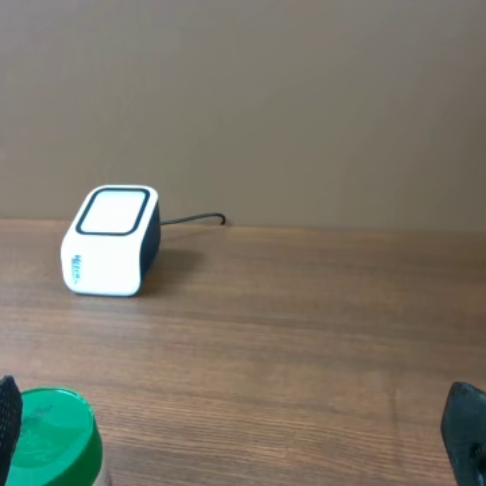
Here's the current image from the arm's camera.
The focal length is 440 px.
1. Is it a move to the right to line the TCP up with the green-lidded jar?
no
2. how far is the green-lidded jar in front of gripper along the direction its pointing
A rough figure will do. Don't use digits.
seven centimetres
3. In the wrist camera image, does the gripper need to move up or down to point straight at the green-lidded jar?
down
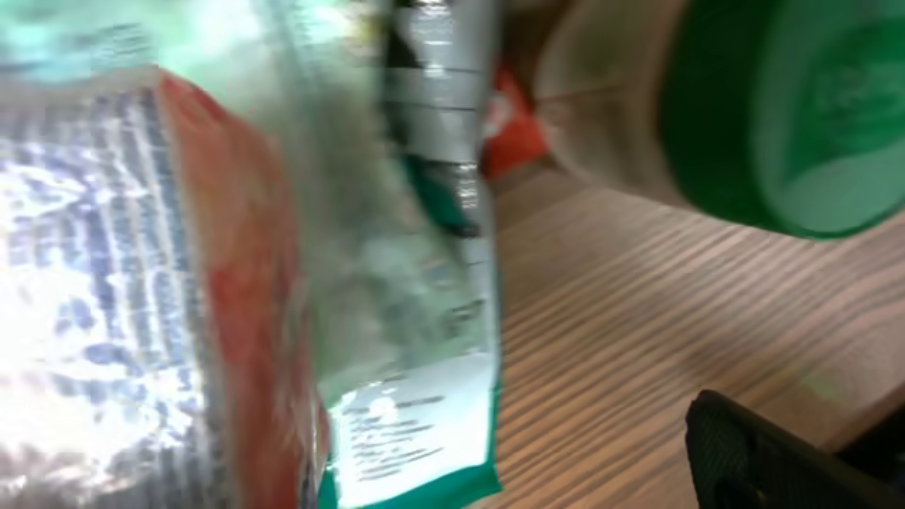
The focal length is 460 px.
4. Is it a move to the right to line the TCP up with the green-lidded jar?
yes
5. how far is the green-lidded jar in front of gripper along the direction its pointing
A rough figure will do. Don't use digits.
two centimetres
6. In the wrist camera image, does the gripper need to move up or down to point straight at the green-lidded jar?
up
